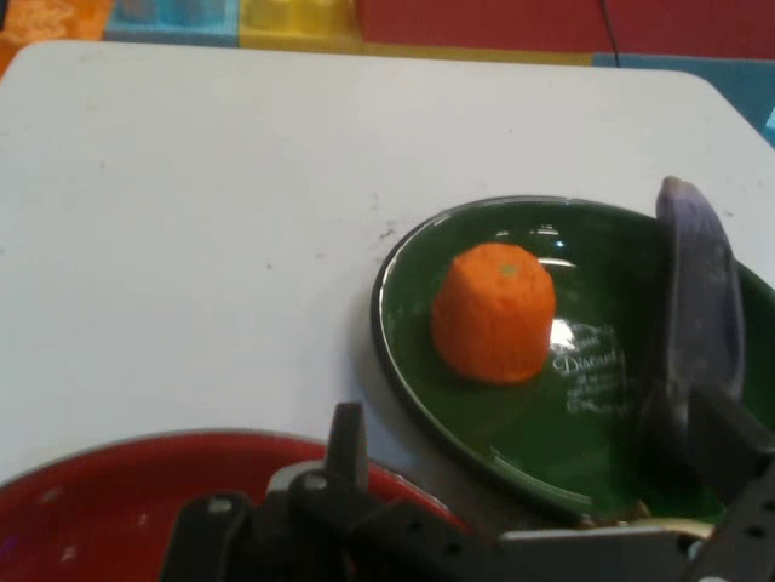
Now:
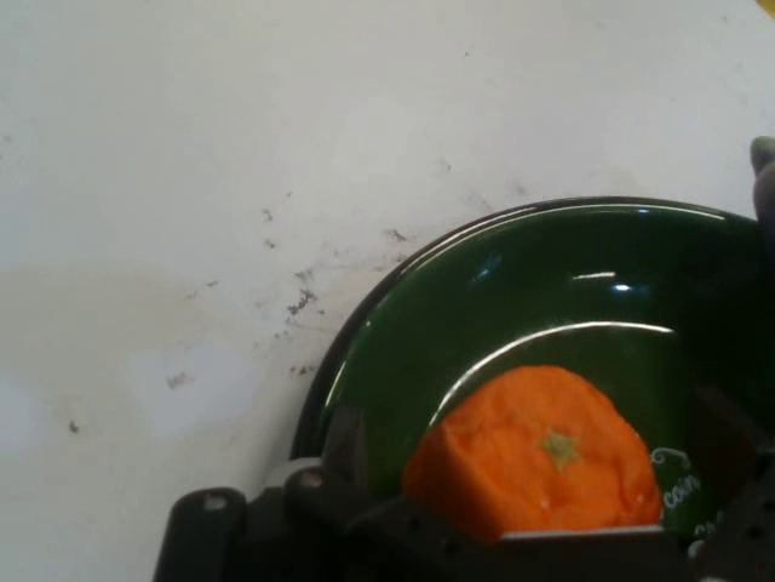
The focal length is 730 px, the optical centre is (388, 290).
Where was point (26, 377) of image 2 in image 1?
[249, 246]
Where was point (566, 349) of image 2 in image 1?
hidden
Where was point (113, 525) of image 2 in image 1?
[283, 302]
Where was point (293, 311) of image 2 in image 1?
[382, 236]
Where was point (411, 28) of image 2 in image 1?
[477, 115]
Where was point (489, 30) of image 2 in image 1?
[530, 118]
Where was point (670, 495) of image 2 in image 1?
[579, 334]
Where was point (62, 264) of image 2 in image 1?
[268, 206]
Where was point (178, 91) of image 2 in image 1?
[334, 138]
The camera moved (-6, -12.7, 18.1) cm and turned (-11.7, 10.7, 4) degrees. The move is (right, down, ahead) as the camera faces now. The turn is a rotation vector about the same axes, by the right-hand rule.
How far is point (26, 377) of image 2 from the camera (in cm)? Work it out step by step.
Match in image 1: (249, 246)
Lens distortion: small
Without the rotation = (249, 246) rotated by (11.7, -10.7, -4) degrees = (84, 101)
Disparity in y = 101 - 377 = -276 px
Pixels from centre = 101 - 290 = -189 px
Depth = (focal length * move down - pixels from centre * move ahead) / disparity = (730 * (-12.7) - (-189) * 18.1) / (-276) = (-9271 - (-3420.9)) / (-276) = -5850.1 / (-276) = 21.2 cm
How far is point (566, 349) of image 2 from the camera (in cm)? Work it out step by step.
Match in image 1: hidden, so can't triangulate
Estimated depth ≈ 25.5 cm
